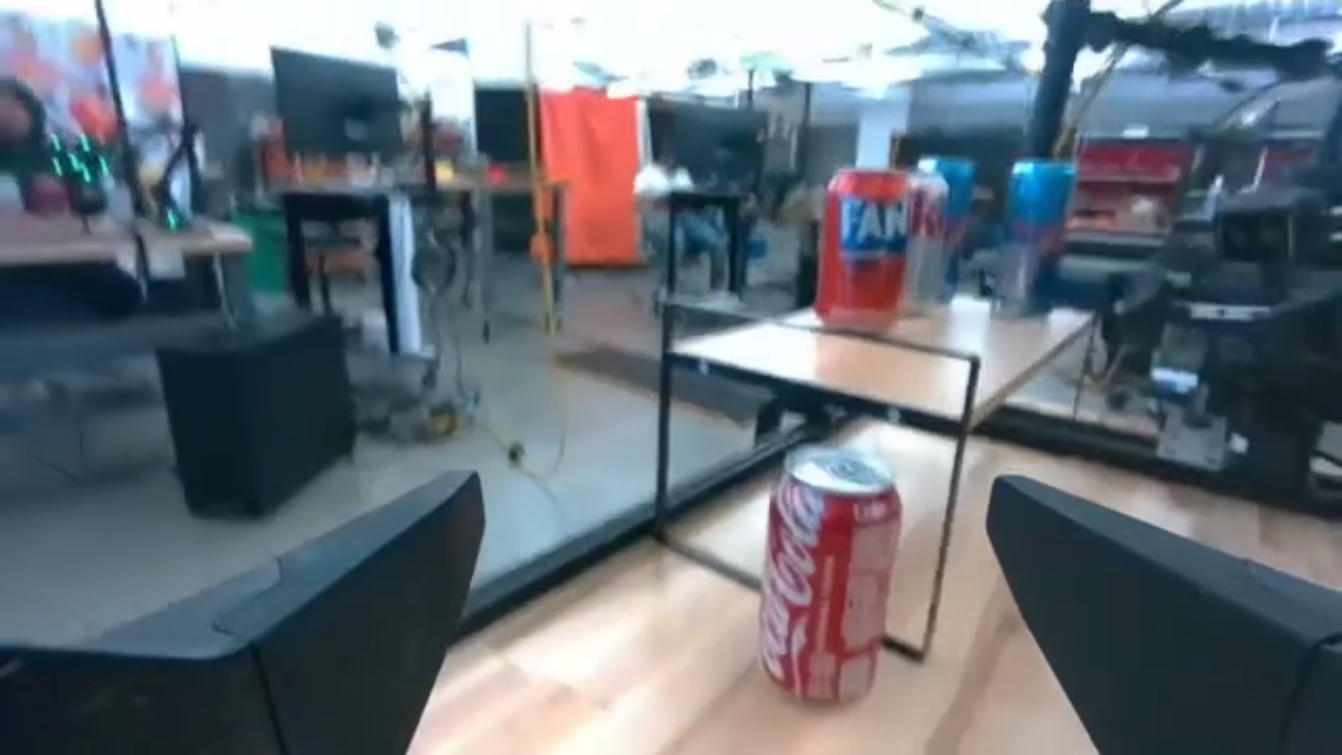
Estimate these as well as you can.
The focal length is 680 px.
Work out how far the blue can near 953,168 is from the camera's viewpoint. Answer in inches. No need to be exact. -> Roughly 25 in.
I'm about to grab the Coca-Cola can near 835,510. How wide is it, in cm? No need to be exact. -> About 6 cm, judging by the image.
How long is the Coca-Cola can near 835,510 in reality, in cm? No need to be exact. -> That's around 13 cm.
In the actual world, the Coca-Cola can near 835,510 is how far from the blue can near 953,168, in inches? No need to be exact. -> Just about 18 in.
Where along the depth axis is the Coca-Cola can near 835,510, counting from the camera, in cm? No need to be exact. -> Maybe 32 cm.
